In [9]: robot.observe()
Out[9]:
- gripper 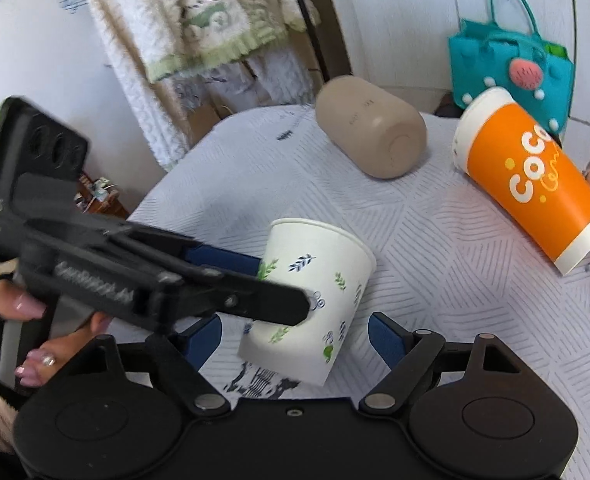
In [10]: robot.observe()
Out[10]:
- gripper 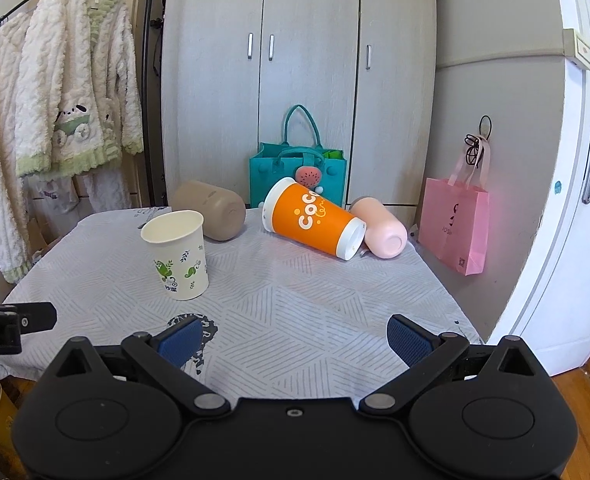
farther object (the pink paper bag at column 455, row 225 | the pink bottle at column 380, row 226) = pink paper bag
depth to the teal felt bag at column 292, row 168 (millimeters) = 841
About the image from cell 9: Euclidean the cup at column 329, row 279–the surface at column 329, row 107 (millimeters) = 184
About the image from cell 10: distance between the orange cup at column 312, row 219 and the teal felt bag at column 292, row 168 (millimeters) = 494
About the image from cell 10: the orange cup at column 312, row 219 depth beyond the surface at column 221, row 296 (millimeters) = 81
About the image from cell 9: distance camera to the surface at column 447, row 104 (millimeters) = 613
